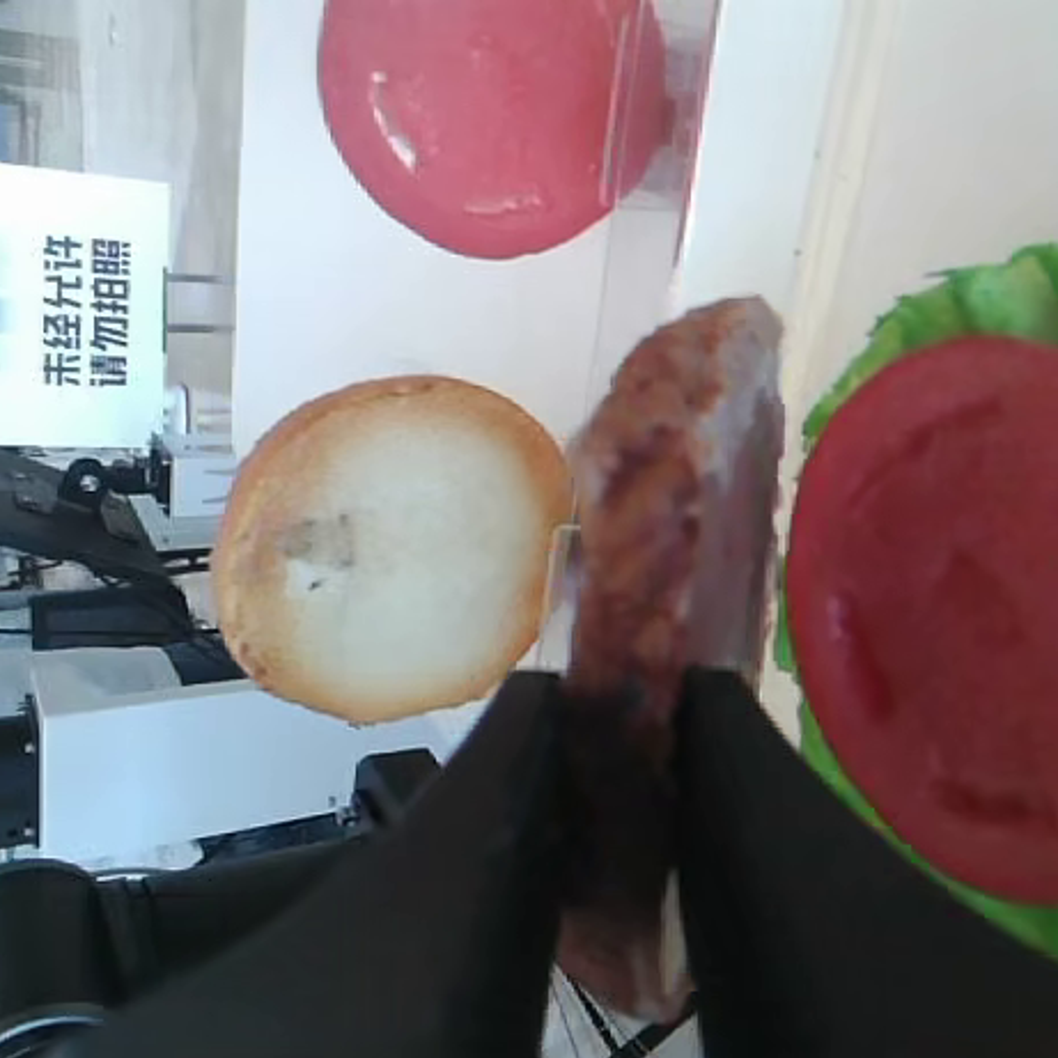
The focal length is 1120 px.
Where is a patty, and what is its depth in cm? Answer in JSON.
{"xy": [675, 503], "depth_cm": 10.9}
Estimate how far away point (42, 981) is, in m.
0.366
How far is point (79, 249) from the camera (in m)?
2.879
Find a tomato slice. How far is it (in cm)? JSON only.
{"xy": [1040, 646], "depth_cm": 15.5}
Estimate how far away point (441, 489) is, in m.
0.288
